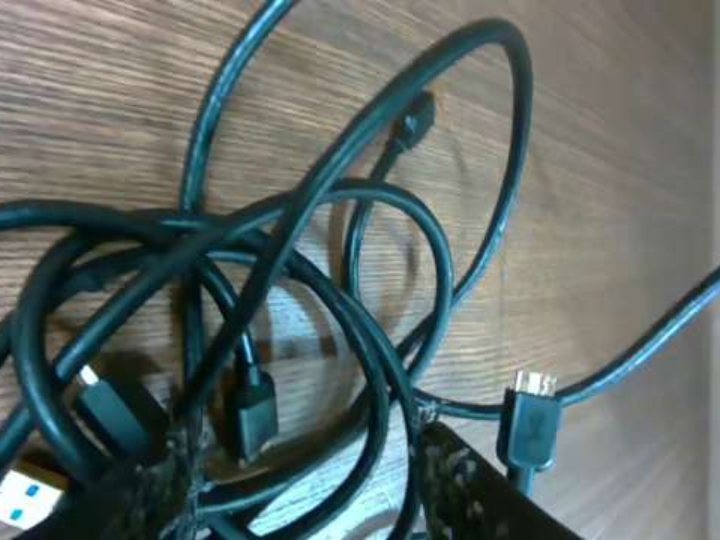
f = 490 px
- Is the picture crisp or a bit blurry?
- A bit blurry
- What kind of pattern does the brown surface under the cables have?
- Woodgrain
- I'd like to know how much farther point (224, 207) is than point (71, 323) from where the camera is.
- 3.1 cm
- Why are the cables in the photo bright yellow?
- They aren't yellow; they're dark, nearly black.
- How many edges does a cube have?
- A cube has twelve edges.
